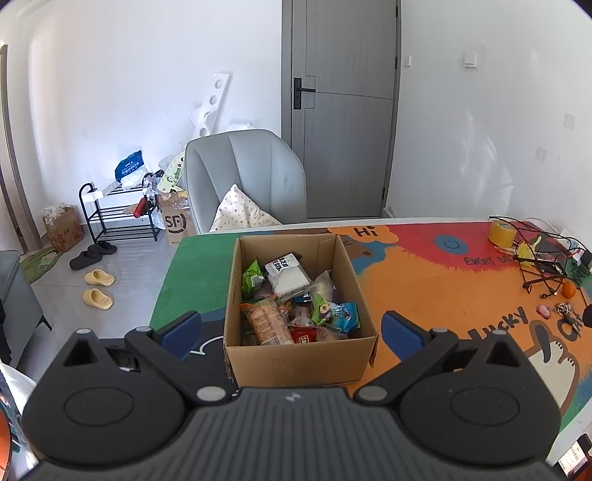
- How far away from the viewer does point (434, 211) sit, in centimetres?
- 146.4 centimetres
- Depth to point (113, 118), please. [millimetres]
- 1532 millimetres
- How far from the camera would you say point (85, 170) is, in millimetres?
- 1689 millimetres
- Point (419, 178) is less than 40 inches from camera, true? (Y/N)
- N
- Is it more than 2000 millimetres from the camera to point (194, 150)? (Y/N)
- N
